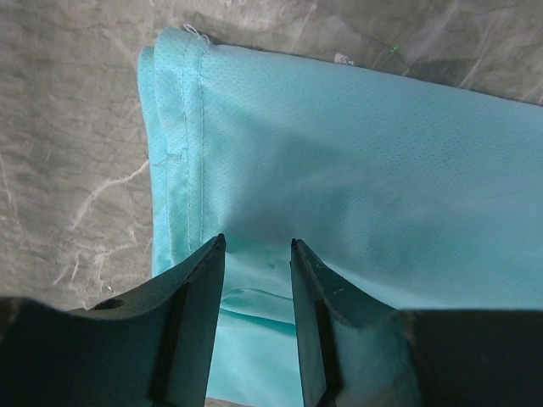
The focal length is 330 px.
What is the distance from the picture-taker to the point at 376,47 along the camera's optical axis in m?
0.109

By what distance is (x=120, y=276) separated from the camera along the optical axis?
0.193 metres

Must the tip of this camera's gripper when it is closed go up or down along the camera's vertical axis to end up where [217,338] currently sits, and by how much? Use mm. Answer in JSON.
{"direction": "down", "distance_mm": 61}

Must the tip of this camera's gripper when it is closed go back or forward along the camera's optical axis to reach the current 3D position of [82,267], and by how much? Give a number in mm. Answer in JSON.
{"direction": "forward", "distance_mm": 45}

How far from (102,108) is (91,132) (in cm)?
1.4

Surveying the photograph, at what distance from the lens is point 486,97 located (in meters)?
0.111

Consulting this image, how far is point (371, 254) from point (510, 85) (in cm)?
8.1

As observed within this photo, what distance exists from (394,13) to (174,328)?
11.1 centimetres

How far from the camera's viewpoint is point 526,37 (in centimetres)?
10.2

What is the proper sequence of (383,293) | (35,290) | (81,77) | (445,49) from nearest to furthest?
(445,49), (81,77), (383,293), (35,290)

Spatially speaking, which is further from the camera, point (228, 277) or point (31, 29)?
point (228, 277)

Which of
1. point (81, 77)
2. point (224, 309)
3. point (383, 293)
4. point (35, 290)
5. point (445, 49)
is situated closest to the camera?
point (445, 49)

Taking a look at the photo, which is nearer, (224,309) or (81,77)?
(81,77)

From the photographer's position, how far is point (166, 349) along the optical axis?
2.75 inches

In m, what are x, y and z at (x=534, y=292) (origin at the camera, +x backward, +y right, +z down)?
(-0.146, 0.117, 0.039)

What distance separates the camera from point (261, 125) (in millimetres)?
127

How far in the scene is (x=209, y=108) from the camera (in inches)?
4.96

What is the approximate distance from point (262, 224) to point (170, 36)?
8.3 centimetres

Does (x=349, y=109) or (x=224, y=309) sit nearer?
(x=349, y=109)

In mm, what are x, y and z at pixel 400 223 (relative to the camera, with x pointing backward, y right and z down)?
(-139, 55, 7)

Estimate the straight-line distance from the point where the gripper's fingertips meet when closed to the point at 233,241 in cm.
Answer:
1.4

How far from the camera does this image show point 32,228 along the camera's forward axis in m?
0.183

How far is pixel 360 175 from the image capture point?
0.132 metres

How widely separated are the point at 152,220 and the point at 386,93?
0.395ft

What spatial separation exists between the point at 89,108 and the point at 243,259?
0.095 meters

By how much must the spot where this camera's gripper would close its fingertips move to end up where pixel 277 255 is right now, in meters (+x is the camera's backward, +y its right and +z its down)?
(-0.010, 0.010, 0.006)

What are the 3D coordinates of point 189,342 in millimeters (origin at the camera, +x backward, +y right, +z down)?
(-88, -21, 37)
